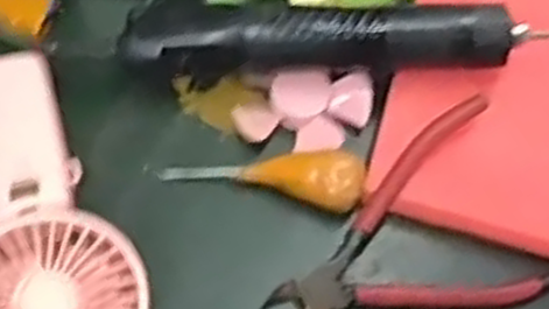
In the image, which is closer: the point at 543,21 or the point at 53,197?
the point at 53,197

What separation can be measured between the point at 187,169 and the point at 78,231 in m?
0.07

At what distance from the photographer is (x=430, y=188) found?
1.539 feet

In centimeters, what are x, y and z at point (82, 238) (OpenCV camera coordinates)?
(-8.9, 3.9, 42.0)

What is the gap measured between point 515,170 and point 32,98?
0.25m

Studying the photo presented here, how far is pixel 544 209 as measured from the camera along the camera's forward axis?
0.48 meters

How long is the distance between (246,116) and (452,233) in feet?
0.40

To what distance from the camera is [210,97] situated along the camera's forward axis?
500 millimetres

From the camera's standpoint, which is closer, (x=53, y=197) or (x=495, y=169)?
(x=53, y=197)

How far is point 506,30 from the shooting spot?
469mm

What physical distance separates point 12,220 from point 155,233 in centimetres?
7.3

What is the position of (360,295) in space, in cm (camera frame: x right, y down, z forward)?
(4.2, 6.9, 45.1)

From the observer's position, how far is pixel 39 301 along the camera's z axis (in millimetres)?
395

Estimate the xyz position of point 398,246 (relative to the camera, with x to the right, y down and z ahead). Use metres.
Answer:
(0.062, 0.046, 0.465)

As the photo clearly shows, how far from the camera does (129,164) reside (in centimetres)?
46.8

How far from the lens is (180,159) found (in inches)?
18.92

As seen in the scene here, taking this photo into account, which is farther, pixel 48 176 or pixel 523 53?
pixel 523 53

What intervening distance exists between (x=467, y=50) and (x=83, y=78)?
7.87 inches

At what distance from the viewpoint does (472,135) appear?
0.48 meters

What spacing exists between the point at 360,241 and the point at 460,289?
0.181ft

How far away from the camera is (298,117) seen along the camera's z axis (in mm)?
489
